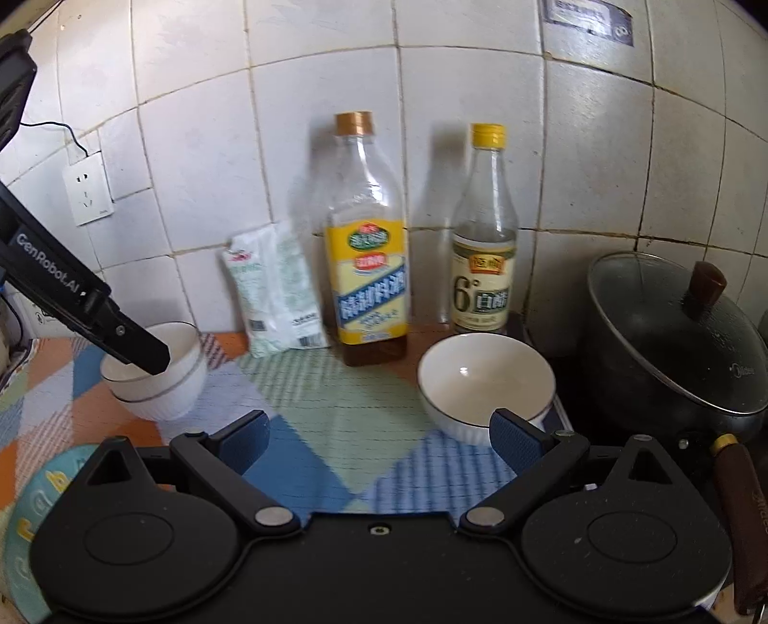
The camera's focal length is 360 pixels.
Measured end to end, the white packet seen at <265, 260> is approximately 0.142 metres.
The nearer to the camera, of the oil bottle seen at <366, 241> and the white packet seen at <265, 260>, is the oil bottle.
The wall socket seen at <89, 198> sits 0.345 metres from the camera.
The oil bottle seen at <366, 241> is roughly 0.075 metres across.
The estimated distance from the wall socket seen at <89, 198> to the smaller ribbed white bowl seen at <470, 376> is 0.539 metres.
